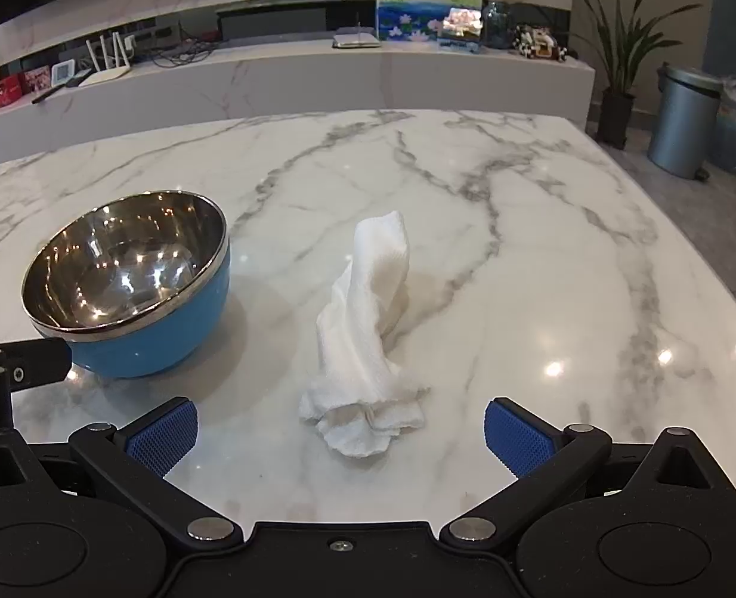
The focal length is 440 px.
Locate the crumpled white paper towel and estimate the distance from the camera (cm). column 366, row 346, 23.9 centimeters
